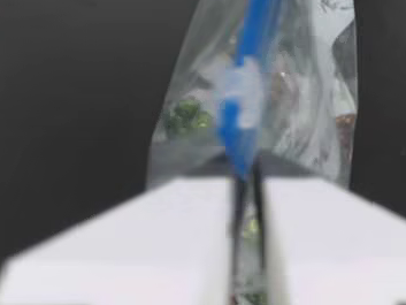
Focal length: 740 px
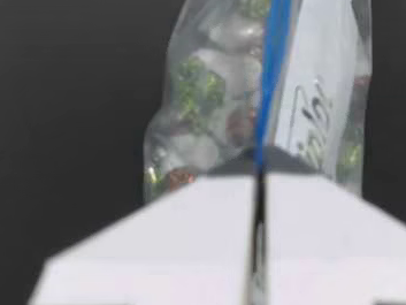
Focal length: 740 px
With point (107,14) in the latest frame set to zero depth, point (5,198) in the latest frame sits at -0.061 m.
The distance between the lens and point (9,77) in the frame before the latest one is 0.345 m.
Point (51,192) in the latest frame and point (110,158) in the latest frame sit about 0.027 m from each other.
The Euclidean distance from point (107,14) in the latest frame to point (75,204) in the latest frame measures 0.106 m.
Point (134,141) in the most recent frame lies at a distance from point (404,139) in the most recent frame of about 0.114 m.
